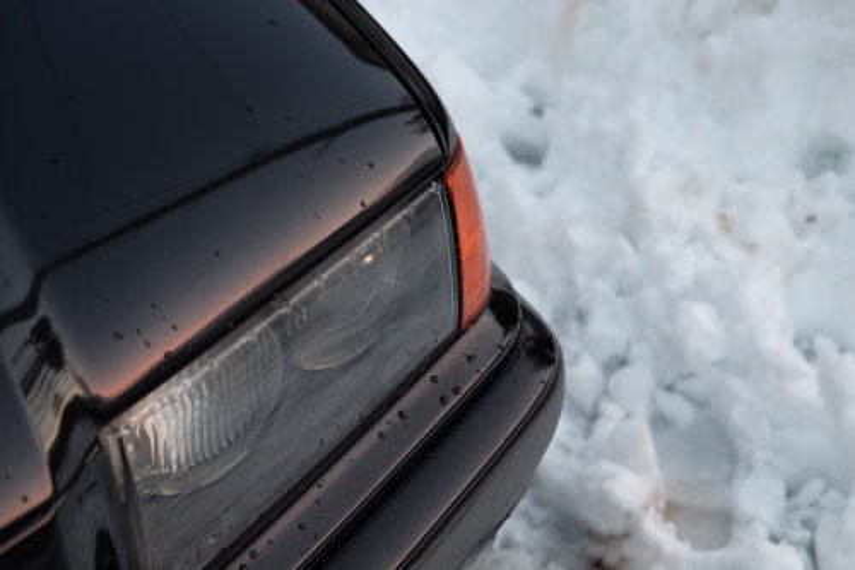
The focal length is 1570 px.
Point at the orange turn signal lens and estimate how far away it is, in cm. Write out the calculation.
Pixel: (469, 238)
Opposite edges: (459, 137), (474, 320)
Span in pixels = √((474 - 459)² + (320 - 137)²) = 184 px
Physical span ≈ 13.6 cm
Depth = focal length × physical span / span in pixels = 1570 × 13.6 / 184 = 116.0 cm
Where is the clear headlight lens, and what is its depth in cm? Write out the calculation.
Pixel: (204, 416)
Opposite edges: (135, 481), (277, 344)
Span in pixels = √((277 - 135)² + (481 - 344)²) = 197 px
Physical span ≈ 12.5 cm
Depth = focal length × physical span / span in pixels = 1570 × 12.5 / 197 = 99.6 cm
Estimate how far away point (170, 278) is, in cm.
97.6
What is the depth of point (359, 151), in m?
1.06
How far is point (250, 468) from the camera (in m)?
1.03
